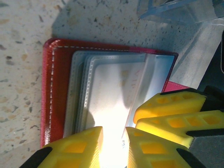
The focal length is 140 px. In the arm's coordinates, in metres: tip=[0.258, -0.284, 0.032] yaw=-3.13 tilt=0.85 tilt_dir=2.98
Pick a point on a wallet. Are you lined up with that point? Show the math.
Wallet: at (49, 87)
Going straight down, the gripper lands at: (104, 126)
Error right in the image ≈ -0.026 m
Error up in the image ≈ 0.045 m
Image right, in the arm's axes = (cos(yaw), sin(yaw)) = (cos(-3.13), sin(-3.13)) = (-1.000, -0.012)
Image up, in the arm's axes = (-sin(yaw), cos(yaw)) = (0.012, -1.000)
Move = error right · image right + error up · image up = -0.026 · (-1.000, -0.012) + 0.045 · (0.012, -1.000) = (0.027, -0.045) m
Target = tip + move = (0.258, -0.284) + (0.027, -0.045) = (0.285, -0.329) m
Distance to move = √(0.027² + (-0.045)²) = 0.052 m
Lined up (within 0.02 m)? 0.052 ≥ 0.02, so no
